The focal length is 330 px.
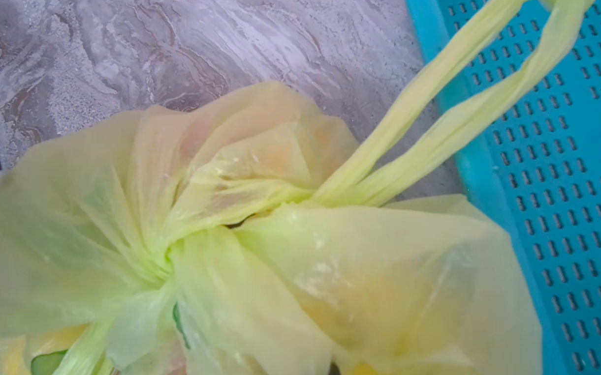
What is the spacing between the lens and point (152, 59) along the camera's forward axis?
0.987 feet

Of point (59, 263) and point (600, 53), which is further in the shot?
point (600, 53)

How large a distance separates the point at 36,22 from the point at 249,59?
0.224m

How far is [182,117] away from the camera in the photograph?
131 millimetres

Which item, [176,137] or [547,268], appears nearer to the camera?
[176,137]

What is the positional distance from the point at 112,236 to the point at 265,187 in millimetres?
54

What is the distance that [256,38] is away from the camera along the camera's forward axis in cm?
28.8

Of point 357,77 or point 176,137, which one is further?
point 357,77

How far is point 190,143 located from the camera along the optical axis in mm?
124

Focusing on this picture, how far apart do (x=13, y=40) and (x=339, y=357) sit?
0.416m

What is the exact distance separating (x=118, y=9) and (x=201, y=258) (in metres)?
0.319

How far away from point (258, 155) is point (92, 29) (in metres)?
0.301

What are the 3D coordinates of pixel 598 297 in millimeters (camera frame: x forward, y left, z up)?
(188, -179, -62)

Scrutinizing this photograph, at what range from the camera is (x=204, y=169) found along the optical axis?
0.361ft

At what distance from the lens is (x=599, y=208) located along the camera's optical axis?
0.667ft

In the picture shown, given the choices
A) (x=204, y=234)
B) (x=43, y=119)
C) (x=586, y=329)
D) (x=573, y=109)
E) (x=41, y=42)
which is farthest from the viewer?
(x=41, y=42)

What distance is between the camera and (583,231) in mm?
199

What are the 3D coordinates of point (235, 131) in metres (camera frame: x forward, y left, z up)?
(0.127, 0.024, 0.020)

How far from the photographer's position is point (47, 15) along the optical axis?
1.104 ft

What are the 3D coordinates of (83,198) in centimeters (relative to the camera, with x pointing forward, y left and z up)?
(12.0, 7.5, -0.4)

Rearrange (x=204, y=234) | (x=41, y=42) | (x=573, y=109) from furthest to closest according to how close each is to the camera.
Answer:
(x=41, y=42) > (x=573, y=109) > (x=204, y=234)

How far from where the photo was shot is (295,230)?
9.8 cm
